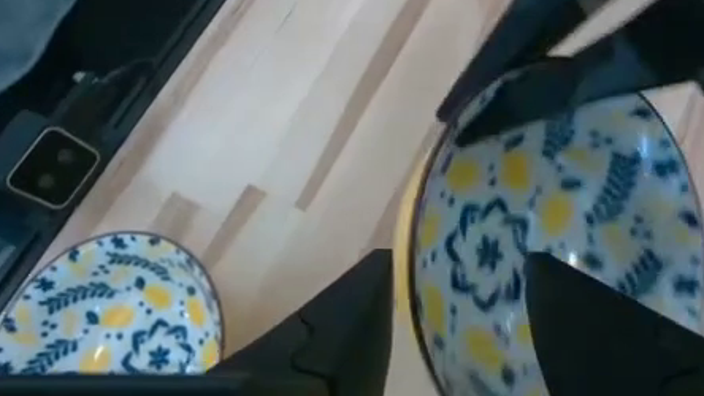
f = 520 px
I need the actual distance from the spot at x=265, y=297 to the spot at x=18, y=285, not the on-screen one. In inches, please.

~6.4 in

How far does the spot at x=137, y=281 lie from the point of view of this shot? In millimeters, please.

~301 mm

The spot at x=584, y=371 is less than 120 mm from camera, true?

yes

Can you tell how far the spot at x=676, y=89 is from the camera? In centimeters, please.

~28.4 cm

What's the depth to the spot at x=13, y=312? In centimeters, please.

~27.7 cm

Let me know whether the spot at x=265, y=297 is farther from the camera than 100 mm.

yes

